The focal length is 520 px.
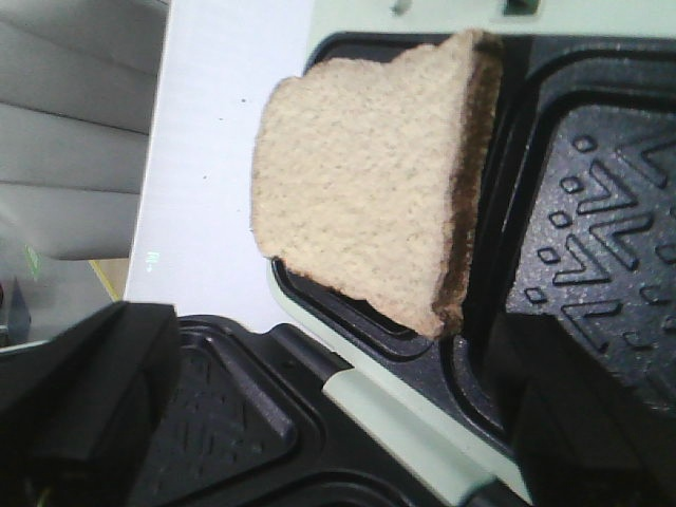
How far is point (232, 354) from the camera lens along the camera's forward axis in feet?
0.825

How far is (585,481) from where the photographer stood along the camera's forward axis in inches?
2.72

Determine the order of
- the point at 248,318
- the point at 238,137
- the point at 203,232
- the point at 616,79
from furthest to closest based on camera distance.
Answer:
the point at 203,232 > the point at 238,137 > the point at 248,318 > the point at 616,79

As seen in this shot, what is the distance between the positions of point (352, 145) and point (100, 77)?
0.857m

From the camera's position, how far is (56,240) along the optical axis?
905 millimetres

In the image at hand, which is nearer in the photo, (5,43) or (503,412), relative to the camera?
(503,412)

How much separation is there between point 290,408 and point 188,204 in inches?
13.21

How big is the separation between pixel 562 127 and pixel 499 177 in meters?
0.026

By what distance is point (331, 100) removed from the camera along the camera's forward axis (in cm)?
23.0

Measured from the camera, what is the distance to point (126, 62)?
36.04 inches

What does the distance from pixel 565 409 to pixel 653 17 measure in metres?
0.123

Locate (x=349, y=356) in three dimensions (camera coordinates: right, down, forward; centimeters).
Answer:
(0.5, 5.9, 24.1)

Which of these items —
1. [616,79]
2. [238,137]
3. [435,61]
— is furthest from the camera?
[238,137]

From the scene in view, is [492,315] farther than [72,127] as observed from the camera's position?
No

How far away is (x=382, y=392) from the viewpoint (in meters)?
0.221

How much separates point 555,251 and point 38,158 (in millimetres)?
983

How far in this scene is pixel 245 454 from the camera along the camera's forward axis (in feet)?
0.635

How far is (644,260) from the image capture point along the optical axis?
15.2cm

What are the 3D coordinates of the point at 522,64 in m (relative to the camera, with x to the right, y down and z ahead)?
(0.062, -0.056, 0.177)

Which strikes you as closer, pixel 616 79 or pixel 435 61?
pixel 616 79

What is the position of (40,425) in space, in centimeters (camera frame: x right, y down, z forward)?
(-4.1, 2.7, 7.2)

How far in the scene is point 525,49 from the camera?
0.176 metres

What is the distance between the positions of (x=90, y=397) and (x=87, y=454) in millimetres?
12
